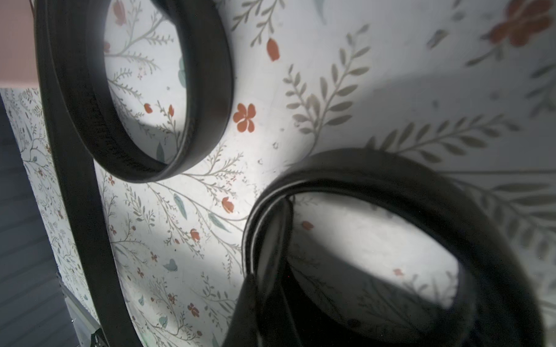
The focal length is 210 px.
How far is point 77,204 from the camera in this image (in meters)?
0.226

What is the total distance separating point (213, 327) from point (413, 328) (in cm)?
17.6

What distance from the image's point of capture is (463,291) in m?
0.093

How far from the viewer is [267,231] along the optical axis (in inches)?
4.09

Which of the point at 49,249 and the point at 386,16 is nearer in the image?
the point at 386,16

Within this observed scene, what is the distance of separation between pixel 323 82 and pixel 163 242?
20.1cm

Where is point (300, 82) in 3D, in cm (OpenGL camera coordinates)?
(1.0, 4.1, -10.0)

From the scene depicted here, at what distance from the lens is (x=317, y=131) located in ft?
0.339

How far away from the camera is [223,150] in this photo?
0.439ft

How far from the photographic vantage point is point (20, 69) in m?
0.200

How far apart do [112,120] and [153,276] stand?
16.8cm

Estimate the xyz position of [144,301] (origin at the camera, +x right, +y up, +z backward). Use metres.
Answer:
(-0.182, -0.161, -0.270)

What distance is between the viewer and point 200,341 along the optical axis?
0.734 feet

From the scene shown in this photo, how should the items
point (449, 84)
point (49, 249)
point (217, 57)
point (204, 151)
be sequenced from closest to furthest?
point (449, 84), point (217, 57), point (204, 151), point (49, 249)

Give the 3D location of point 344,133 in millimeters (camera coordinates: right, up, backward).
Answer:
(30, 18, -98)

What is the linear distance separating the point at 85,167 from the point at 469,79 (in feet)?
1.057

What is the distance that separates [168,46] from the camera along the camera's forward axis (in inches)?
5.11

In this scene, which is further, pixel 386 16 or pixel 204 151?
pixel 204 151

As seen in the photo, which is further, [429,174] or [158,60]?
[158,60]

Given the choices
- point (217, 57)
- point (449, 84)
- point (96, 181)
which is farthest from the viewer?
point (96, 181)

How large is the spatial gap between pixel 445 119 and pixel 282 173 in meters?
0.074

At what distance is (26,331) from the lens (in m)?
0.477

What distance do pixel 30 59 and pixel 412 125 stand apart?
1.181 ft
